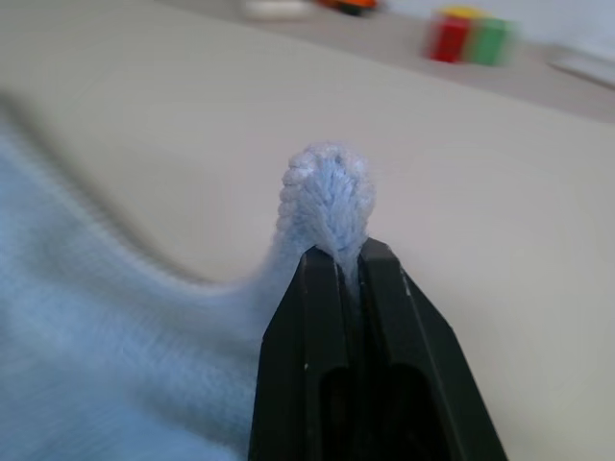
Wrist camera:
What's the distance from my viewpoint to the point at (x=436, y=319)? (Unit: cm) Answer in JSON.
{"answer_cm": 6.9}
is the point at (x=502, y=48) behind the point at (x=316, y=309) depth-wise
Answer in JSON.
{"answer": true}
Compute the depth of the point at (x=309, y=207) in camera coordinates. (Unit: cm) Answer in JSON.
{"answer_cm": 9.1}
